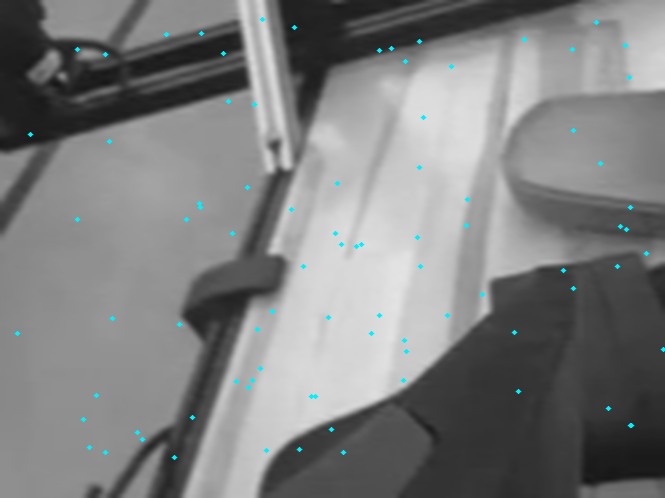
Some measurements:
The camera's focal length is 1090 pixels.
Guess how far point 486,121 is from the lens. Around 660 mm.
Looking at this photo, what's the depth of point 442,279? Around 578 mm.
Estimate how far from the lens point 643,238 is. Around 524 mm.
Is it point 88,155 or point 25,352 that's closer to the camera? Point 25,352.
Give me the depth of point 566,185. Around 533 mm.
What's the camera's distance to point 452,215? Around 612 mm.
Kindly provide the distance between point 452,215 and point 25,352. Around 1849 mm.
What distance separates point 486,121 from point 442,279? Around 129 mm.
